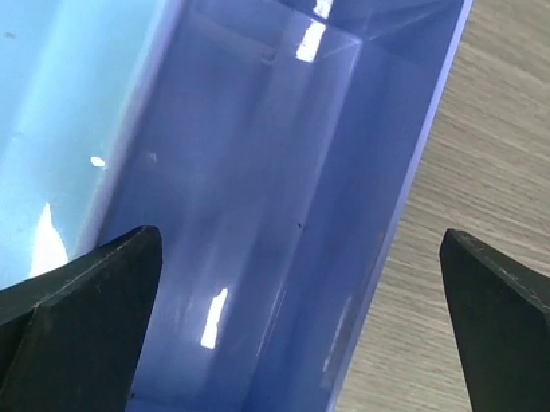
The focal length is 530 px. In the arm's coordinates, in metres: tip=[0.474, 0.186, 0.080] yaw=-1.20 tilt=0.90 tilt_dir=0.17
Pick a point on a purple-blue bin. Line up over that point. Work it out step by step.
Purple-blue bin: at (277, 206)
Where the gripper would land: (263, 224)
Gap right in the image ≈ 0.005 m
Gap up in the image ≈ 0.007 m
Image right, in the arm's axes = (cos(yaw), sin(yaw)) = (cos(-1.20), sin(-1.20)) = (0.362, -0.932)
Image up, in the arm's axes = (-sin(yaw), cos(yaw)) = (0.932, 0.362)
Move = gap right × image right + gap up × image up = 0.005 × (0.362, -0.932) + 0.007 × (0.932, 0.362) = (0.008, -0.002) m
New position = tip + move = (0.474, 0.186) + (0.008, -0.002) = (0.482, 0.184) m
Length of the move = √(0.008² + (-0.002)²) = 0.008 m
Already lined up (within 0.02 m)? 0.008 < 0.02, so yes
